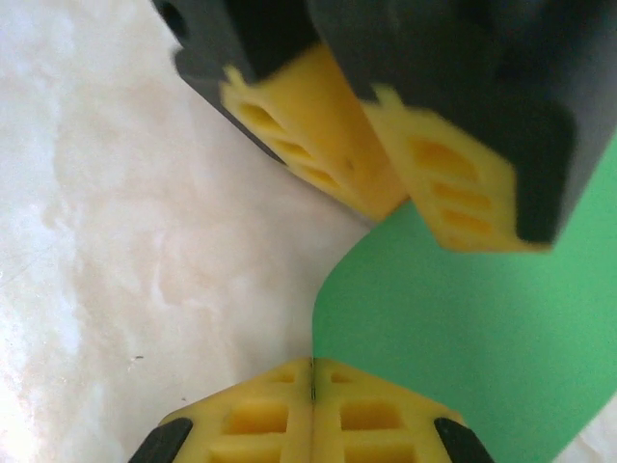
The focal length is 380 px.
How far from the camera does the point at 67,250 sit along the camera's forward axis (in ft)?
0.33

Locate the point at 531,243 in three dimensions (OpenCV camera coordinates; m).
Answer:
(0.036, 0.001, 0.060)

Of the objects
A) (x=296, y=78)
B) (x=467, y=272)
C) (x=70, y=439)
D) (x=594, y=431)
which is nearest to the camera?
(x=296, y=78)

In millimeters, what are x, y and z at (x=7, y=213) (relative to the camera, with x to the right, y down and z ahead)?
(-79, -6, 99)

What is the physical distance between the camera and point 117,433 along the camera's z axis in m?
0.10

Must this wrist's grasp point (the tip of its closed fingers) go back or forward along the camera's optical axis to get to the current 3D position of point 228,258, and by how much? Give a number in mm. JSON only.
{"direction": "forward", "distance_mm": 20}

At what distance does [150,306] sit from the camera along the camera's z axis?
10.4cm

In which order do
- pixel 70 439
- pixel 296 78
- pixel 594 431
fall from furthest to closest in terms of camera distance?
1. pixel 594 431
2. pixel 70 439
3. pixel 296 78

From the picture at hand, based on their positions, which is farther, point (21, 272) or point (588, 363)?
point (588, 363)

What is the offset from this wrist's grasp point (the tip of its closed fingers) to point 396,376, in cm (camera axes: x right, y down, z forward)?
(2.5, 0.5, 1.5)

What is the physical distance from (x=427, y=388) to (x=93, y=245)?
0.10 metres

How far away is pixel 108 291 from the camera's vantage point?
0.335ft

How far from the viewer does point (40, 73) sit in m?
0.11

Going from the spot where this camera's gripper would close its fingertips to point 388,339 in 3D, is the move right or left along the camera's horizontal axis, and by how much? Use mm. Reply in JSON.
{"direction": "right", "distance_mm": 23}

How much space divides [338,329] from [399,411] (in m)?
0.05

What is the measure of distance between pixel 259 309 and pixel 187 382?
0.03 metres

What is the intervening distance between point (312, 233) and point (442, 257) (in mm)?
40

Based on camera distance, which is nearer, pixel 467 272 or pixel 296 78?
pixel 296 78

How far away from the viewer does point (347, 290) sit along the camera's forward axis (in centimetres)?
11.8

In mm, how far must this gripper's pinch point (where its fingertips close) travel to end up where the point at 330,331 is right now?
24

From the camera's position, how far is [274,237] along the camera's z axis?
0.12 meters

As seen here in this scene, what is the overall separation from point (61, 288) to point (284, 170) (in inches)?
2.83

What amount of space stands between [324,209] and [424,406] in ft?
0.23

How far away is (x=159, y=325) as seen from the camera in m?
0.10

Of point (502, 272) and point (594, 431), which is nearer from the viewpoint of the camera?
point (502, 272)

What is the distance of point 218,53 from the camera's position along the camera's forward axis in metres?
0.06

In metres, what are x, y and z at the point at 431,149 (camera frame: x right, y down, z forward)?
(0.017, -0.012, 0.053)
